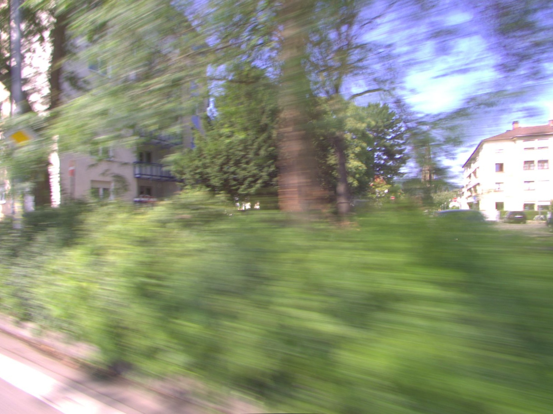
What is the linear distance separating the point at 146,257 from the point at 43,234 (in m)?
3.32

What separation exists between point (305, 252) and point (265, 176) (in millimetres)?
19472

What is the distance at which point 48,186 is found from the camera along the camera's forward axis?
8.88 metres

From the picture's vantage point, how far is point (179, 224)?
4764 millimetres

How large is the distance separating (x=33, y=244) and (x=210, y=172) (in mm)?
16705

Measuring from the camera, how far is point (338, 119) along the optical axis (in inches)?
77.5

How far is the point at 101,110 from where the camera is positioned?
3.36m

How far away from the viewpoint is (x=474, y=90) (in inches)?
72.6

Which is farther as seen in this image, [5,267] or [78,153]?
[5,267]

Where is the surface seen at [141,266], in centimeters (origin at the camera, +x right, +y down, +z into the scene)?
(-134, 57, 339)

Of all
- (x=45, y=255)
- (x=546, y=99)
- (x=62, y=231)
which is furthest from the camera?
(x=62, y=231)

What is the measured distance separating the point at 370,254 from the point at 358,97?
55.2 inches

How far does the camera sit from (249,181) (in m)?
22.0

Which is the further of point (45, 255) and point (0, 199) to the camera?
point (0, 199)

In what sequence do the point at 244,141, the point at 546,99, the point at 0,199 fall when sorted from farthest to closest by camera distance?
the point at 0,199 > the point at 244,141 > the point at 546,99

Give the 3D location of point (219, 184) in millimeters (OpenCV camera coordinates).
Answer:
(-3680, -1420, 22045)

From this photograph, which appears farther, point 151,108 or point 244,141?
point 244,141

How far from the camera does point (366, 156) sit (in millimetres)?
3030

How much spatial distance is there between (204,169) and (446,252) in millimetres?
21083

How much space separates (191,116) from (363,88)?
1.97 meters

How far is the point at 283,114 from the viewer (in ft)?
6.90

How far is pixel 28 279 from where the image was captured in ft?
15.2

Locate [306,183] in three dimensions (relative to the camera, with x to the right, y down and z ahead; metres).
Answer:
(0.39, -0.30, 4.46)
